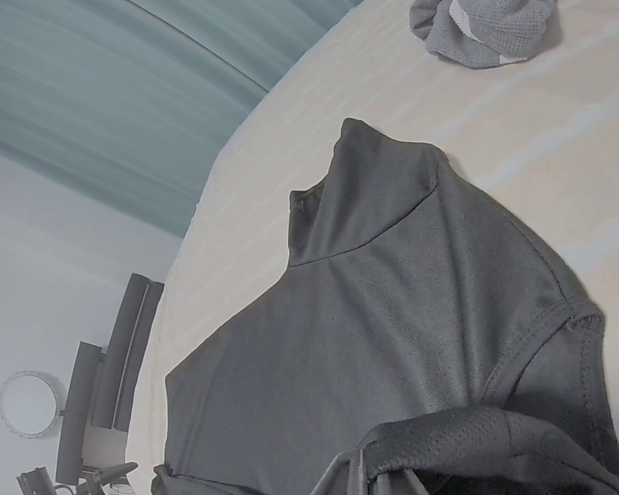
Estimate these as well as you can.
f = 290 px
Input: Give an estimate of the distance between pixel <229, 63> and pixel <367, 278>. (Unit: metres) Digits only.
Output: 1.590
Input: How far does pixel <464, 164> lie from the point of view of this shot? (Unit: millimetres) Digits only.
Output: 189
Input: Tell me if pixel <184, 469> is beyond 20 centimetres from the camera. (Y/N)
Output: Y
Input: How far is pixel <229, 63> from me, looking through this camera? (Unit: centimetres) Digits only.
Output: 139.4
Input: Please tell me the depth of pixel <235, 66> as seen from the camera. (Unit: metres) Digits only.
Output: 1.399
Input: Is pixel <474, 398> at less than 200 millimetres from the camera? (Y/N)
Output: Y
